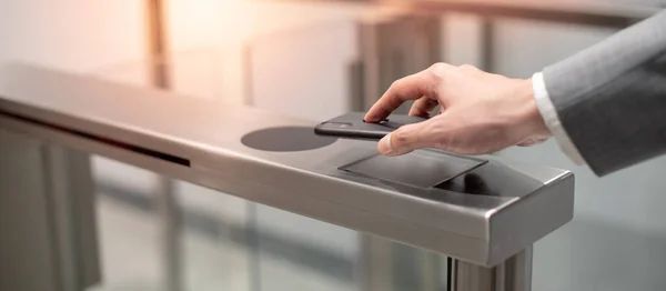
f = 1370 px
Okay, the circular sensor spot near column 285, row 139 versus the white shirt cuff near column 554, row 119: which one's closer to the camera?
The white shirt cuff is nearer.
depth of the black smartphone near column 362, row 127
Its depth is about 1.26 meters.
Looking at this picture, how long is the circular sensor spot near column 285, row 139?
0.09 meters, roughly.
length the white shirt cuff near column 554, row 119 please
around 0.08 meters
